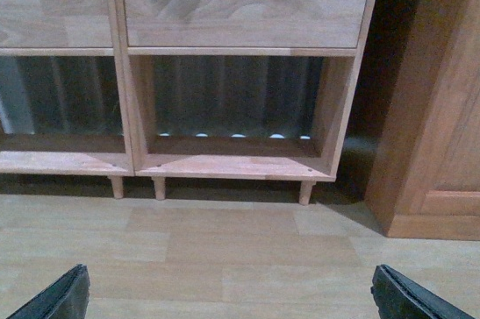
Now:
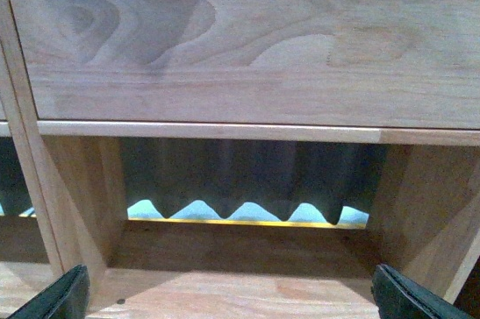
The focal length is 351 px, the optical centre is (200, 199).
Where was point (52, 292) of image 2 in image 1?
on the gripper
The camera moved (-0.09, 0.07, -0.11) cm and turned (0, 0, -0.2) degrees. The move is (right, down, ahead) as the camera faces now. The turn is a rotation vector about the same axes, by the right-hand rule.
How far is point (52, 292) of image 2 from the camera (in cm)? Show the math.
Match in image 1: it moves with the camera, so can't triangulate
Depth ≈ 8.5 cm
